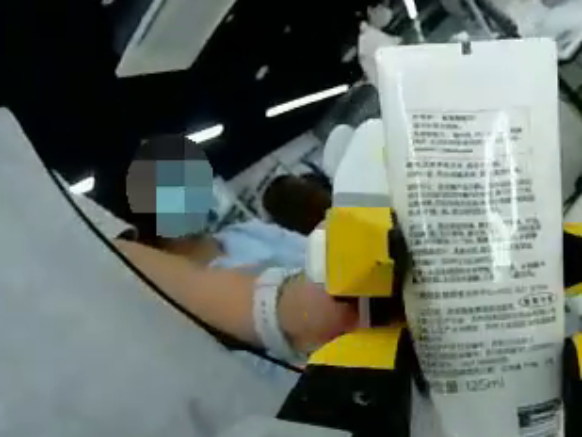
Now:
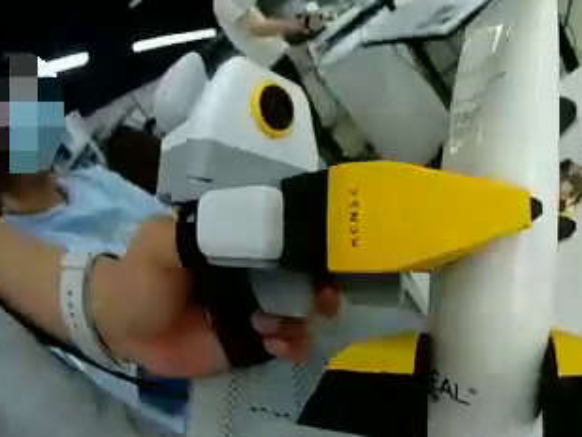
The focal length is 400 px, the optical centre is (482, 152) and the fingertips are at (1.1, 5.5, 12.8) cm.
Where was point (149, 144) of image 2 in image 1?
[312, 189]
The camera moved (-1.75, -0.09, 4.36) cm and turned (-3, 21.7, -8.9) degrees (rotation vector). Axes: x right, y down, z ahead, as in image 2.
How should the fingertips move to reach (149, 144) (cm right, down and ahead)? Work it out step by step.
Match in image 1: (312, 189)
Lens distortion: too large to triangulate
Depth ≈ 14.4 cm
Right of the camera ≈ -16.1 cm
Down from the camera ≈ -0.4 cm
Offset = (right, down, depth) − fingertips = (-16.1, -0.4, 14.4) − (1.1, 5.5, 12.8) = (-17.2, -5.9, 1.6) cm
Would closing now pinch that exact spot? no
